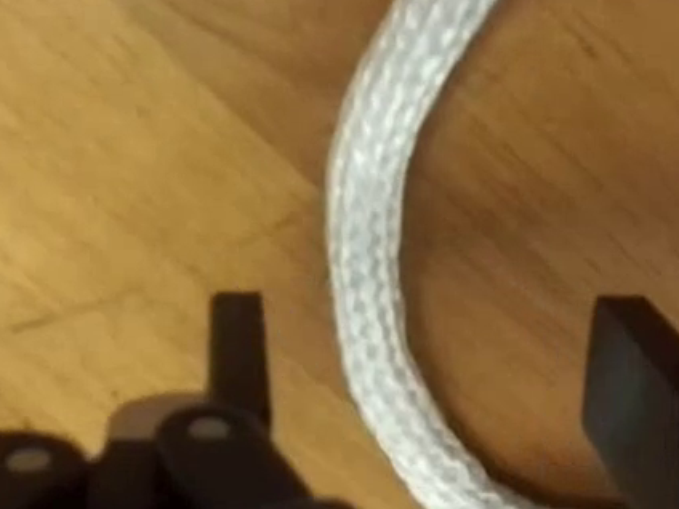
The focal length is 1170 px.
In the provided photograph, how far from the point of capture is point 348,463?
245mm

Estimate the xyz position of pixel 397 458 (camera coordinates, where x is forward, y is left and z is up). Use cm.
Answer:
(23.4, -1.1, -4.0)

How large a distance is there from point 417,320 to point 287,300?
25 mm

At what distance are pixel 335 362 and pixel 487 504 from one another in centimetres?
4.1

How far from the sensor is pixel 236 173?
219 millimetres

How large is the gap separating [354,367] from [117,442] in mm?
100

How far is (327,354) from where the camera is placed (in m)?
0.234

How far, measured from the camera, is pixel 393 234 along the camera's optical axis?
0.708ft

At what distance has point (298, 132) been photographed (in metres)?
0.215

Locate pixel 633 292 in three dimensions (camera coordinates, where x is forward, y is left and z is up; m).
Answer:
(0.223, -0.053, -0.007)

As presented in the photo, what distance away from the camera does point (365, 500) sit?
248mm

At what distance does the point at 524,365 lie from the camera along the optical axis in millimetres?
232

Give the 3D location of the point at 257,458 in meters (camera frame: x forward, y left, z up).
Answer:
(0.120, 0.009, -0.021)

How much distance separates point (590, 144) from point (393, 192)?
0.035 m

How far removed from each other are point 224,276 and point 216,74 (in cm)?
4.1

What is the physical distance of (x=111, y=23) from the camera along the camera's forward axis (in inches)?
8.20

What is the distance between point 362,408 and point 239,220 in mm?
44

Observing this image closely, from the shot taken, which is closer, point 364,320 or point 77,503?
point 77,503

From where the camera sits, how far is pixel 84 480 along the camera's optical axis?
117 mm
